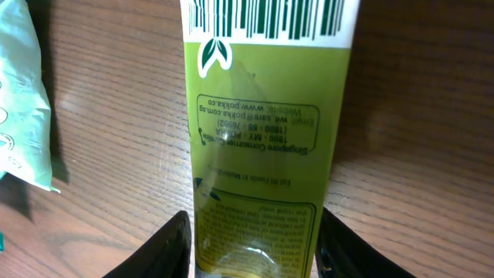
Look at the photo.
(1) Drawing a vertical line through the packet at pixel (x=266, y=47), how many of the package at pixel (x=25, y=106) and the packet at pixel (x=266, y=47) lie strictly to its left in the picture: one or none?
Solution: One
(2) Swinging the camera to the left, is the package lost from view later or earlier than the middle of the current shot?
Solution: Later
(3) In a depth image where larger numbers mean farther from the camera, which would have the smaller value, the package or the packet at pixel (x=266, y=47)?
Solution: The packet
